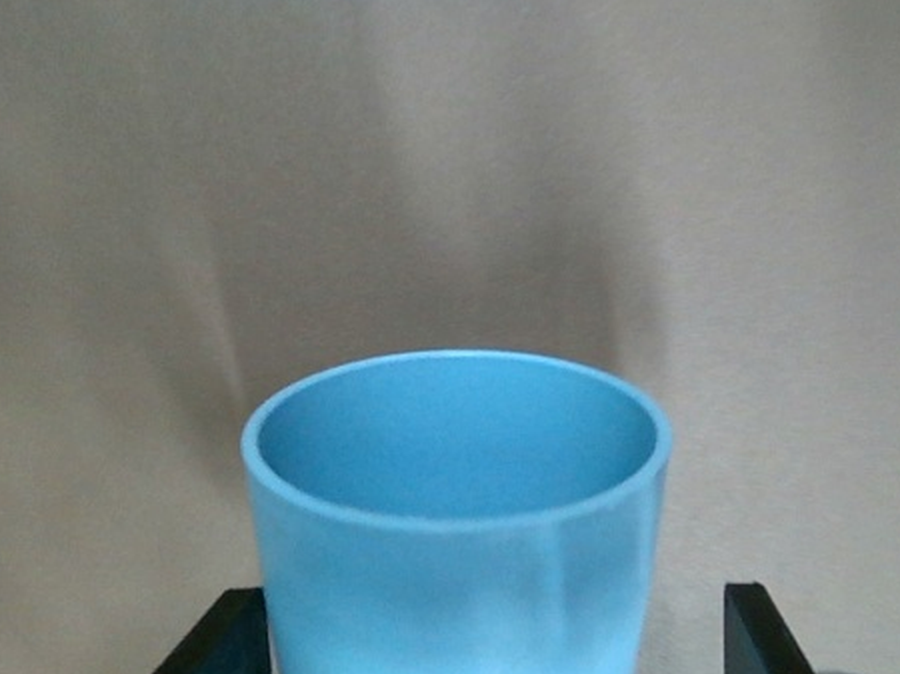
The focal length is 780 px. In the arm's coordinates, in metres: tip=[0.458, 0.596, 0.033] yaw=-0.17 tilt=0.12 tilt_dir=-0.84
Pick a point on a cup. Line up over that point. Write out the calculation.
Cup: at (455, 605)
Going straight down, the gripper lands at: (498, 598)
Error right in the image ≈ -0.007 m
Error up in the image ≈ 0.024 m
Image right, in the arm's axes = (cos(yaw), sin(yaw)) = (cos(-0.17), sin(-0.17)) = (0.986, -0.169)
Image up, in the arm's axes = (-sin(yaw), cos(yaw)) = (0.169, 0.986)
Move = error right × image right + error up × image up = -0.007 × (0.986, -0.169) + 0.024 × (0.169, 0.986) = (-0.003, 0.025) m
Target = tip + move = (0.458, 0.596) + (-0.003, 0.025) = (0.455, 0.621) m
Distance to move = √((-0.003)² + 0.025²) = 0.025 m
Already lined up (within 0.02 m)? 0.025 ≥ 0.02, so no
